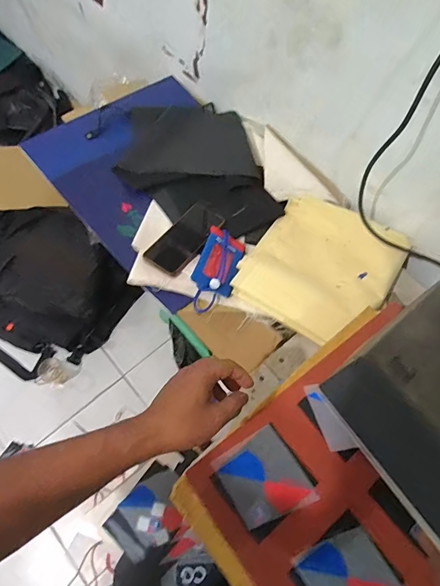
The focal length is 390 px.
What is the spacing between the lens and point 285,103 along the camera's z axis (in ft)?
2.610

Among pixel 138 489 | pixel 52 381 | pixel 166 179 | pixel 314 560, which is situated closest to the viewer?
pixel 314 560

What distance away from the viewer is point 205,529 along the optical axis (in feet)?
1.491

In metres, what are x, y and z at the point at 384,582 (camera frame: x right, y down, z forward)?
(0.181, 0.319, 0.426)

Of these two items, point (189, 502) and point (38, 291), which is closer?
point (189, 502)

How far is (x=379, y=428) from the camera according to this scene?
0.205 m

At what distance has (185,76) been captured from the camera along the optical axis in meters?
0.966

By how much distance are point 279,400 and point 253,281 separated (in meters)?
0.236

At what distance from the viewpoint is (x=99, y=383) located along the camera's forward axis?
1269 millimetres

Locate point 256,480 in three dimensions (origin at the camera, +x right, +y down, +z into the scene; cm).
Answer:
(4.4, 22.7, 46.8)

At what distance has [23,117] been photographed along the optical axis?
1711 mm

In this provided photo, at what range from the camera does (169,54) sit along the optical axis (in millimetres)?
968

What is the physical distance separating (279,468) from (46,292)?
1.042 m

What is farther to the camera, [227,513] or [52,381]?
[52,381]

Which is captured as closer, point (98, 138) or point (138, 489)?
point (138, 489)

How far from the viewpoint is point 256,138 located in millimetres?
855

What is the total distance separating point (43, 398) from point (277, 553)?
3.944 ft

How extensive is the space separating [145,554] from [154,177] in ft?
2.195

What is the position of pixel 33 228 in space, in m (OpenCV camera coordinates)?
(-0.638, -0.220, 1.325)

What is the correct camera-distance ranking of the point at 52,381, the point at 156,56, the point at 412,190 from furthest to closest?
the point at 52,381, the point at 156,56, the point at 412,190

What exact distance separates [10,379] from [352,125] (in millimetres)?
1313

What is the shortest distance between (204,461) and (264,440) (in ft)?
0.259

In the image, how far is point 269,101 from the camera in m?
0.822
